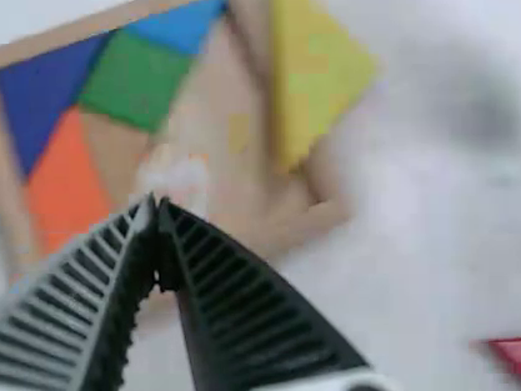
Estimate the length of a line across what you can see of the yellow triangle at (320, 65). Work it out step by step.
Real size ≈ 4.6 cm
Opposite edges: (272, 67), (376, 64)
Size in the image = √((376 − 272)² + (67 − 64)²) = 104 px
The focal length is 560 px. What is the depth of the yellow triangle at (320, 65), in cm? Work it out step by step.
Depth = focal length × real size / size in the image = 560 × 4.6 / 104 = 24.8 cm
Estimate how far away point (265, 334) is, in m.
0.089
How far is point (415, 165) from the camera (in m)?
0.234
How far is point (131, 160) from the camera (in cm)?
22.1
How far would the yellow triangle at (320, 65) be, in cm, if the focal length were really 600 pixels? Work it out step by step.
Depth = focal length × real size / size in the image = 600 × 4.6 / 104 = 26.5 cm
